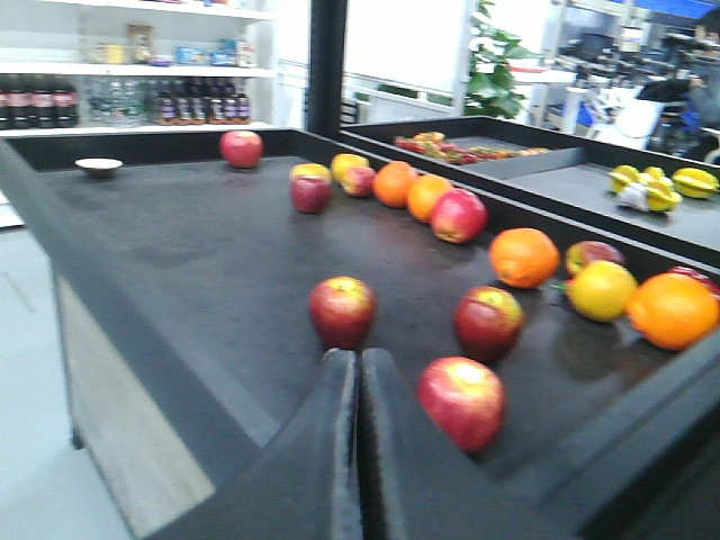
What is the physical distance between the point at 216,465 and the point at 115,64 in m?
2.903

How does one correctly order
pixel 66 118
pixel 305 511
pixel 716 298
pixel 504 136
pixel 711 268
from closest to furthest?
pixel 305 511 → pixel 716 298 → pixel 711 268 → pixel 504 136 → pixel 66 118

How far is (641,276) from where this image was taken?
88.0 centimetres

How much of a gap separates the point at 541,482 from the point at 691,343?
1.378 ft

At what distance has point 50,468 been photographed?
4.420 feet

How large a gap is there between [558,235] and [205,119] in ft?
8.717

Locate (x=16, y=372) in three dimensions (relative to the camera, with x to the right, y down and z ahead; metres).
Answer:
(-1.014, 0.357, 1.673)

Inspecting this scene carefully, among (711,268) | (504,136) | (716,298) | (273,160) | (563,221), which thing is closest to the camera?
(716,298)

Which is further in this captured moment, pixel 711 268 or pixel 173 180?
pixel 173 180

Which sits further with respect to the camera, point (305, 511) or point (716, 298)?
point (716, 298)

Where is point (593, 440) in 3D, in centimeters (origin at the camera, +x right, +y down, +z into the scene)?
(18.3, 14.5, 43.4)

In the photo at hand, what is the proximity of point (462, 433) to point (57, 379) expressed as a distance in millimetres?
1553

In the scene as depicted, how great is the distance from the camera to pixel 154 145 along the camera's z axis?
1319 mm

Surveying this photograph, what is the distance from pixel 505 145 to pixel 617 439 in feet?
5.345

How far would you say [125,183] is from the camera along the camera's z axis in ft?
3.790

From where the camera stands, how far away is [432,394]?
1.583 feet

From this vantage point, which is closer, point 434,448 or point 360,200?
point 434,448

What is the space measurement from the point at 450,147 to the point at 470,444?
53.03 inches

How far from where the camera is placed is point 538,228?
1008 millimetres

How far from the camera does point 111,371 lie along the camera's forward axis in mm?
976

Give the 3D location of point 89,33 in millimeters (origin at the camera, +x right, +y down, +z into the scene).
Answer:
(-1407, -1160, 2951)

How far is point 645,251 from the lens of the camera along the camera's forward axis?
872mm

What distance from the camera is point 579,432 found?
1.447ft
